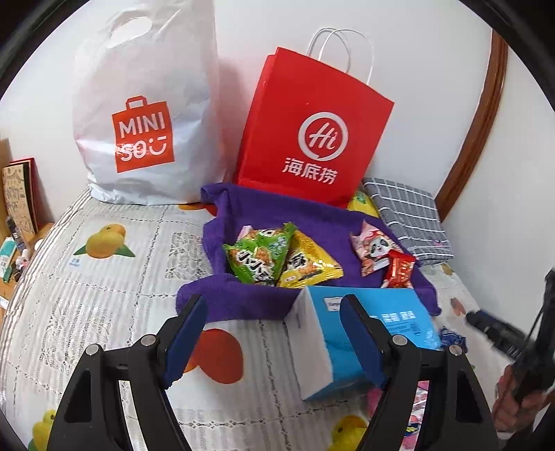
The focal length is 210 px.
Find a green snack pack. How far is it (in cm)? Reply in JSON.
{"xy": [257, 257], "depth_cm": 20.6}
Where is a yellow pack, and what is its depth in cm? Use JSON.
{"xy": [309, 265], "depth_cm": 21.1}
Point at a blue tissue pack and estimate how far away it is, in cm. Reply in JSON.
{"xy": [326, 364], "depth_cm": 12.6}
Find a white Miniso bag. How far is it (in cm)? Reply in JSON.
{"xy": [147, 130], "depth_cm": 21.7}
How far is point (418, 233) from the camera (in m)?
0.45
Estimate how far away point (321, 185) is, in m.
0.36
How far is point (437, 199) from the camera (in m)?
0.59
